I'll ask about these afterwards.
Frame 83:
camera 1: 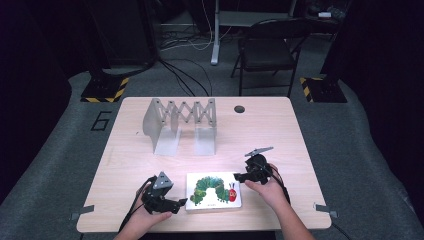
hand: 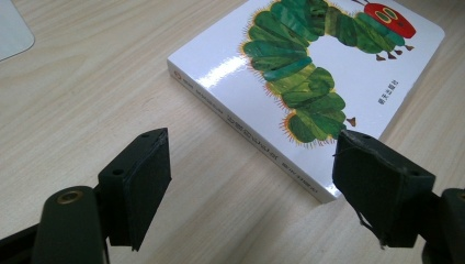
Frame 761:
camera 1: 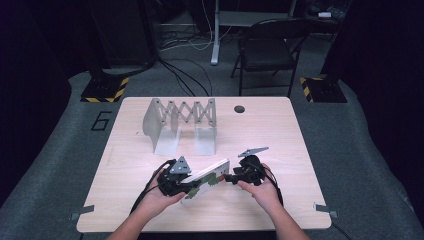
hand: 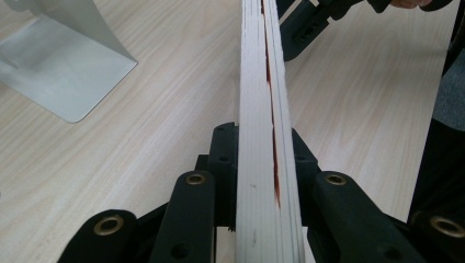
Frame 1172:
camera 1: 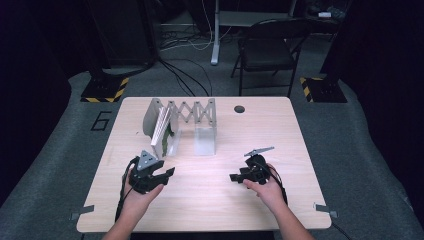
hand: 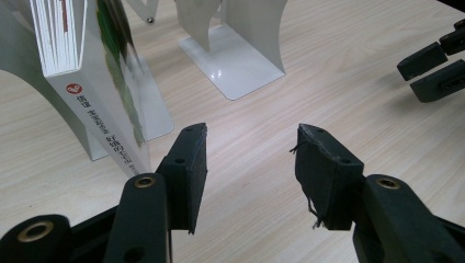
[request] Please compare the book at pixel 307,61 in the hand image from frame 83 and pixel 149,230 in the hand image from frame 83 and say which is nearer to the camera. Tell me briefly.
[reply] Closer: pixel 149,230 in the hand image from frame 83
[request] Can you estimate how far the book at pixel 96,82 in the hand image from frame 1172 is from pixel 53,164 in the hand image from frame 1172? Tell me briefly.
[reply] It's about 14.4 centimeters.
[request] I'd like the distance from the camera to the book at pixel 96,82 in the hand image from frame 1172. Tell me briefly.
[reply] About 13.1 centimeters from the camera.
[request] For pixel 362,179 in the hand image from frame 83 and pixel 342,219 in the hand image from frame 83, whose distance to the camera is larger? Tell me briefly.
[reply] Pixel 342,219 in the hand image from frame 83, it's more distant.
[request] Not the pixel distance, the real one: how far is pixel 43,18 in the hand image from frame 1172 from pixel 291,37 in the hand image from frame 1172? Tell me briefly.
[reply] My estimate is 30.2 centimeters.
